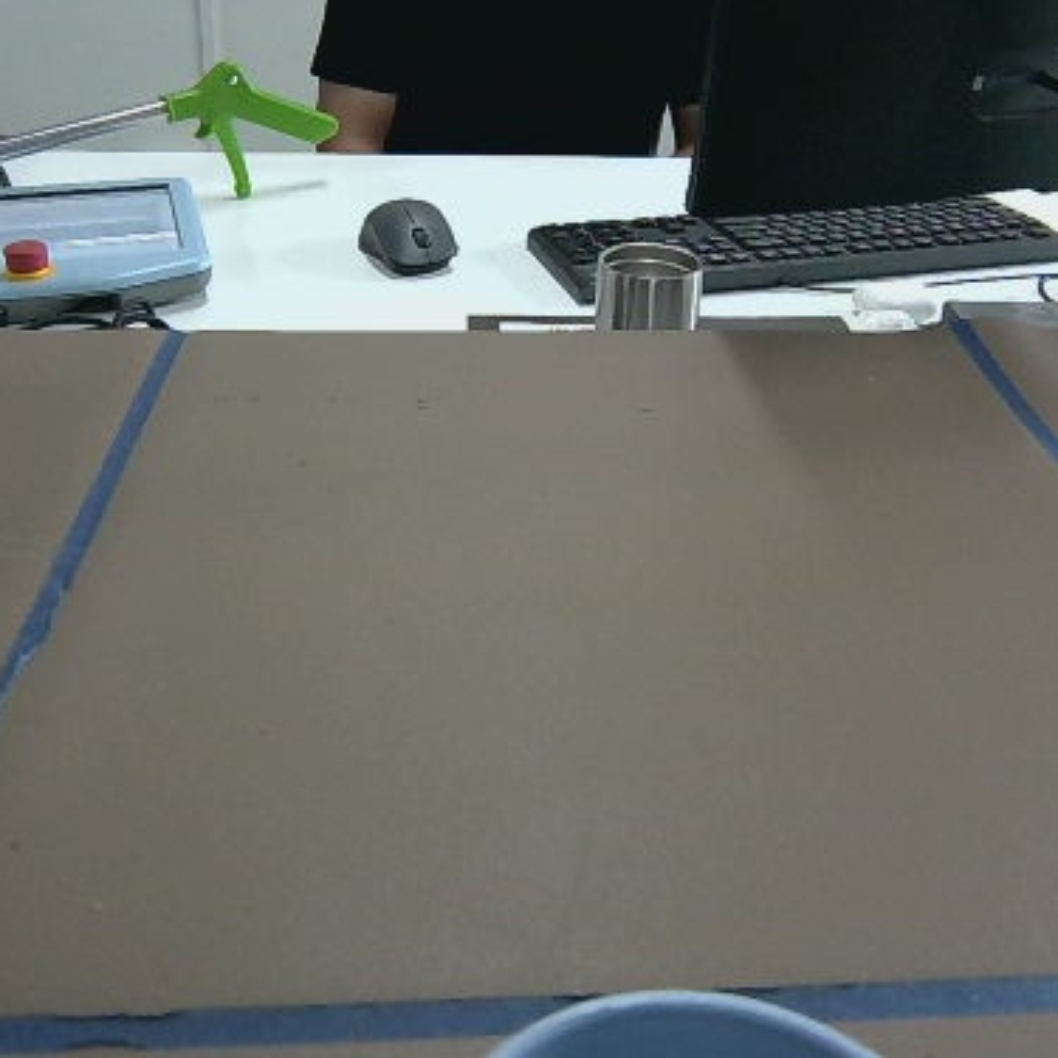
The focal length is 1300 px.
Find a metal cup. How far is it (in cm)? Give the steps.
Position in the image: (647, 289)
Edges: (596, 286), (701, 286)
Apparent size = 701 − 596 = 105 px
Actual size ≈ 5.6 cm
Depth = focal length × actual size ÷ apparent size = 1300 × 5.6 ÷ 105 = 69.3 cm
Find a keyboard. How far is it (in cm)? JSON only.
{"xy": [960, 232], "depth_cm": 108.0}
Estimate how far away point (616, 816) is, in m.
0.359
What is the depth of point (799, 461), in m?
0.546
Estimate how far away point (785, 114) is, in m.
0.705
